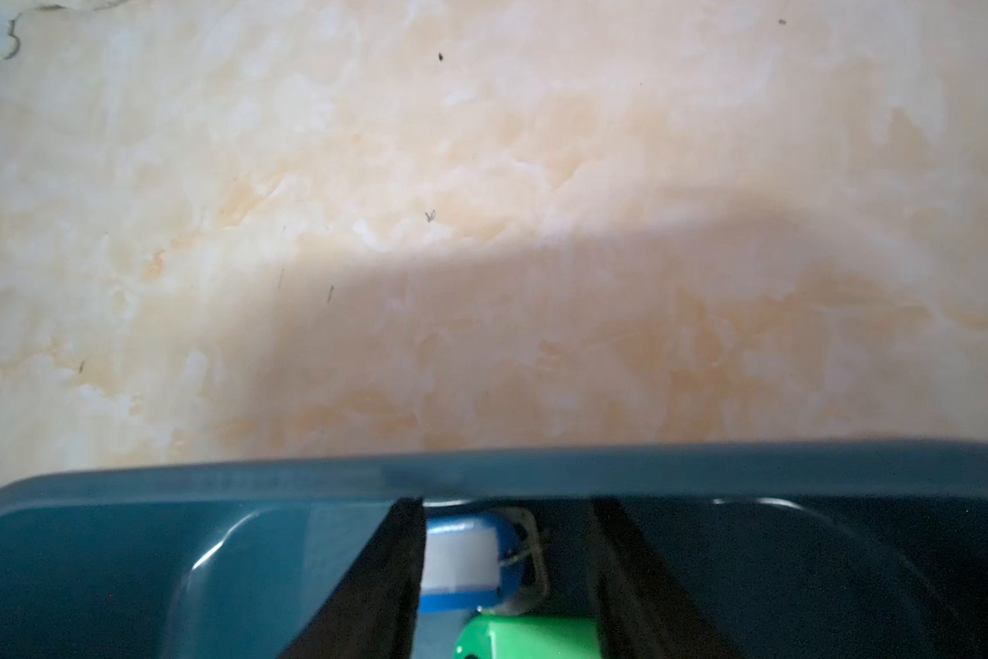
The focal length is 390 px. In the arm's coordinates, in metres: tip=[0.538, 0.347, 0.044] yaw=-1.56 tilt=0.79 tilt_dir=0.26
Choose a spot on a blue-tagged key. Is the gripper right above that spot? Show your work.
Blue-tagged key: pixel (460, 559)
Where the gripper would land: (517, 515)
Gap right in the picture: about -0.016 m
Gap up in the picture: about -0.011 m
Picture right, in the arm's axes = (cos(yaw), sin(yaw)) = (cos(-1.56), sin(-1.56)) = (0.011, -1.000)
Picture up, in the arm's axes = (-sin(yaw), cos(yaw)) = (1.000, 0.011)
Move = gap right * picture right + gap up * picture up = -0.016 * (0.011, -1.000) + (-0.011) * (1.000, 0.011) = (-0.011, 0.016) m
New position = tip + move = (0.538, 0.347) + (-0.011, 0.016) = (0.527, 0.363) m
Distance to move = sqrt((-0.011)^2 + 0.016^2) = 0.019 m
Lined up (within 0.02 m)? 0.019 < 0.02, so yes
